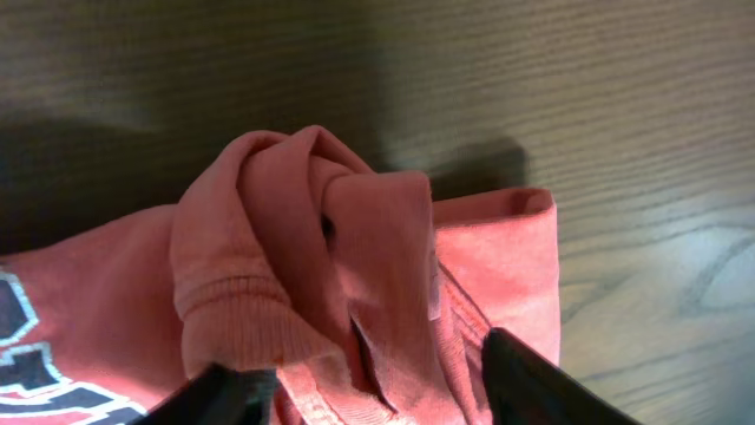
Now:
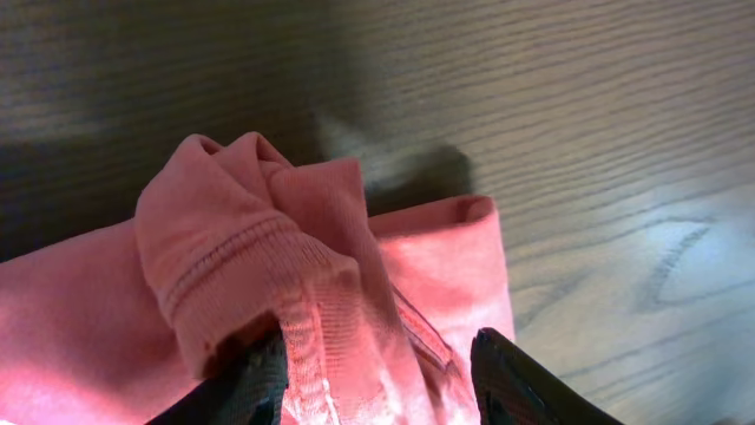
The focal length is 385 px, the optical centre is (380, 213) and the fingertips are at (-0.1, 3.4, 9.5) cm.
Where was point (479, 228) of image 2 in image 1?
[537, 221]
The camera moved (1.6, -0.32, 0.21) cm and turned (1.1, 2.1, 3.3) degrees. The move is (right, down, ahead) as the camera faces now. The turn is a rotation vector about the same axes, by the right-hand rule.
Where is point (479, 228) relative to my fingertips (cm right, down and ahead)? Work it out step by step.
Match in image 1: (537, 221)
Lens distortion: small
Without the rotation = (537, 221) rotated by (-1.1, -2.1, -3.3) degrees = (521, 220)
Parallax in x = 521 - 479 = 42 px
Pixels from centre = 521 - 380 = 141 px
Depth = (focal length × move right - pixels from centre × move ahead) / parallax = (385 × 1.6 - 141 × 0.21) / 42 = (616 - 29.61) / 42 = 586.39 / 42 = 14.0 cm
Right of the camera = (x - centre x) × depth / focal length = (479 - 380) × 14.0 / 385 = 3.6 cm
Down from the camera = (y - centre y) × depth / focal length = (228 - 213) × 14.0 / 385 = 0.5 cm
From the fingertips = (right, down, depth) - fingertips = (3.6, 0.5, 14.0) - (-0.1, 3.4, 9.5) = (3.7, -2.9, 4.5) cm
Between the fingers? no
